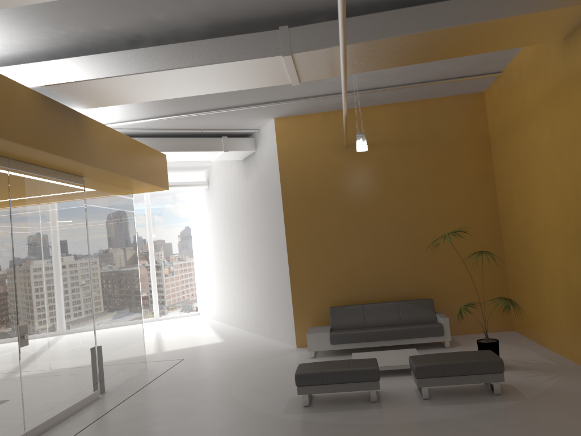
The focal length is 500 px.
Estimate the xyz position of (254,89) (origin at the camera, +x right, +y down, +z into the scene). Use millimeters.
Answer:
(-579, -2064, 8080)

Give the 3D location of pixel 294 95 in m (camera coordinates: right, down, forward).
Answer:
(0.06, -2.10, 8.58)

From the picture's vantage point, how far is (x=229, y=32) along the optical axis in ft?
19.5

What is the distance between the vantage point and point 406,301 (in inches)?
360

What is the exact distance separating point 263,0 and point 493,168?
5998 millimetres

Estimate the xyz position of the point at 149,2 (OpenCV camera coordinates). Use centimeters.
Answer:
(-142, -217, 507)

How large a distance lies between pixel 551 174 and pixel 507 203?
6.67 ft

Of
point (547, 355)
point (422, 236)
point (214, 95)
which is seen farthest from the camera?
point (422, 236)

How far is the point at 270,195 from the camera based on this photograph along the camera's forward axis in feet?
34.2

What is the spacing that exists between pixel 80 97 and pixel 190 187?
8373 mm

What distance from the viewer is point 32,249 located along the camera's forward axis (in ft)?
20.4

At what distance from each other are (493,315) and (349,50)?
6.04 metres

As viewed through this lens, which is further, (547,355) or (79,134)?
(547,355)

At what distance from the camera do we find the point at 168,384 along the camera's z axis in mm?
7829

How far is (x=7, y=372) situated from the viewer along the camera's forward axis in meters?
5.55

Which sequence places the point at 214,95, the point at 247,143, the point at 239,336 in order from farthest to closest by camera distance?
1. the point at 239,336
2. the point at 247,143
3. the point at 214,95

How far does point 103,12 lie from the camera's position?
5.19m

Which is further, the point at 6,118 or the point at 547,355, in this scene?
the point at 547,355

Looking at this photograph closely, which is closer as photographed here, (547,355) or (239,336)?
(547,355)

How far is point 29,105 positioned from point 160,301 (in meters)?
11.8

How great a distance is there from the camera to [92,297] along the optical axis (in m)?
7.52

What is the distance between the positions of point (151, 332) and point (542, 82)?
11.2 meters

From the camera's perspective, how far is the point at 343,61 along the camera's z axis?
203 inches
